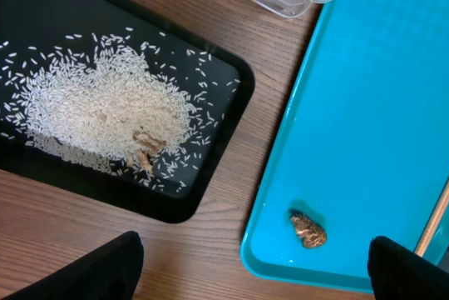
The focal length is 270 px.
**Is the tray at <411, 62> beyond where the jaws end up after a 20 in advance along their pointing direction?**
no

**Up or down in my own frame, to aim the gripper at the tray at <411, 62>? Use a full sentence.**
To aim directly at the tray at <411, 62>, the end effector must shift, in its own frame, up.

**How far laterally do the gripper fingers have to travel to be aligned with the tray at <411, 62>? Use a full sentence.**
Centering the tool tip on the tray at <411, 62> calls for a sideways translation of 18 cm right.

